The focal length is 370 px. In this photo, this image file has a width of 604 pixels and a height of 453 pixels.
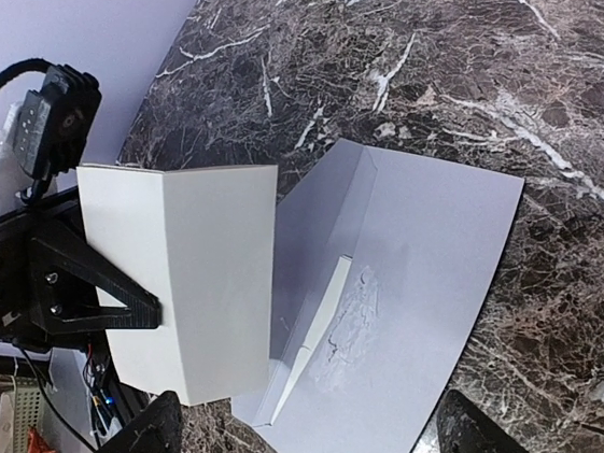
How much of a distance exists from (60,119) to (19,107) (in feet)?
0.083

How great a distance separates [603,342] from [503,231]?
7.8cm

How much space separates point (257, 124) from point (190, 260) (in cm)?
19.9

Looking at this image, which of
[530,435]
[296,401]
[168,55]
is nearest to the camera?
[530,435]

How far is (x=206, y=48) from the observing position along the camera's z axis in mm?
456

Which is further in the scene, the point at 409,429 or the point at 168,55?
the point at 168,55

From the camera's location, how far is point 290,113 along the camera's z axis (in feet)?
0.998

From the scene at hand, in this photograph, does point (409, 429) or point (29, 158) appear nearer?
point (29, 158)

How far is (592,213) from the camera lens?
0.469 feet

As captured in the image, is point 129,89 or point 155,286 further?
point 129,89

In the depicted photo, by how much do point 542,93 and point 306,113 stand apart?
0.180m

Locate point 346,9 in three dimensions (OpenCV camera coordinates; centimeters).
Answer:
(3.9, -19.7, 29.4)

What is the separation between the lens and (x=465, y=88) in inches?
8.04

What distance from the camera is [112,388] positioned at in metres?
0.406

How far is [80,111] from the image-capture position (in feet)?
0.493

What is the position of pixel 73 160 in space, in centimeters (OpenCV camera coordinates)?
(-11.9, -3.4, 16.6)

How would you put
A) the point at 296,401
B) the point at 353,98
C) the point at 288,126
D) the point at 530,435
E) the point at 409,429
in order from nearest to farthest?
the point at 530,435 → the point at 409,429 → the point at 296,401 → the point at 353,98 → the point at 288,126

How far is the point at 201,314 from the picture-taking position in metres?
0.176

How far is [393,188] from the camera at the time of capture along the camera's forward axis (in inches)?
8.74

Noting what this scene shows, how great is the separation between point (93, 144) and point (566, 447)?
2.351 ft

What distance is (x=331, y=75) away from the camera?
0.284 m

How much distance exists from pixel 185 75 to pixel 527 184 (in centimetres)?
45.8

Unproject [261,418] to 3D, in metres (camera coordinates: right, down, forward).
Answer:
(-0.030, 0.139, 0.243)
